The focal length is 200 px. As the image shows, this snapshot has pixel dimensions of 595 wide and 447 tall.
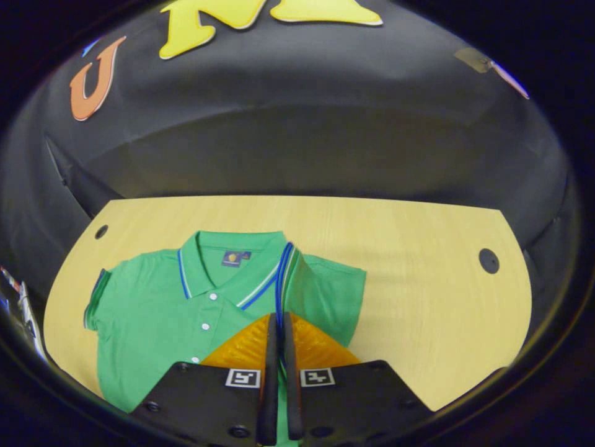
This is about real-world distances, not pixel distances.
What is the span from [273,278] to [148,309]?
0.20 m

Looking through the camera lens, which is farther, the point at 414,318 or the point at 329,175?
the point at 329,175

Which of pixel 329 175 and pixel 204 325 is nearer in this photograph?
pixel 204 325

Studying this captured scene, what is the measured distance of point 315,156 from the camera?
0.982ft

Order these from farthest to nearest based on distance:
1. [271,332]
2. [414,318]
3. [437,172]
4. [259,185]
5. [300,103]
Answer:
[259,185] > [437,172] > [300,103] > [414,318] > [271,332]

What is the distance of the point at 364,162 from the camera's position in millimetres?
292

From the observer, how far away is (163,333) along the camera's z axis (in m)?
0.17

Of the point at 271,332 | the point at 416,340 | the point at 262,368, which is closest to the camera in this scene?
the point at 262,368

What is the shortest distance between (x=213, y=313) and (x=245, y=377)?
0.591ft

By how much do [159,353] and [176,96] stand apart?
433 mm

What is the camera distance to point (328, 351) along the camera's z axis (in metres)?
0.09

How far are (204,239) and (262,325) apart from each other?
0.23 metres

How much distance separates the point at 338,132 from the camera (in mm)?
258

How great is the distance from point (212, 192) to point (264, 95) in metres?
0.26

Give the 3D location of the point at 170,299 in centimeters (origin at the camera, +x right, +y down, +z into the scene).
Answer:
(-17.5, 12.1, 21.7)

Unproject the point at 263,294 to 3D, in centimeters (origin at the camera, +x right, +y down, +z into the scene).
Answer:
(-4.1, 9.8, 22.7)

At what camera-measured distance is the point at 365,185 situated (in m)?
0.33

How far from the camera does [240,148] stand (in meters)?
0.30

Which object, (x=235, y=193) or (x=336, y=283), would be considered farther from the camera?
(x=235, y=193)

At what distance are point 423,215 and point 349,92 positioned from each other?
0.858 feet

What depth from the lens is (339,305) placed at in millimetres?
210

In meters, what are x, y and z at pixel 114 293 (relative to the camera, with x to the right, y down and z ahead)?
(-0.310, 0.137, 0.211)

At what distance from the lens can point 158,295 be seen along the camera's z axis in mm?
220
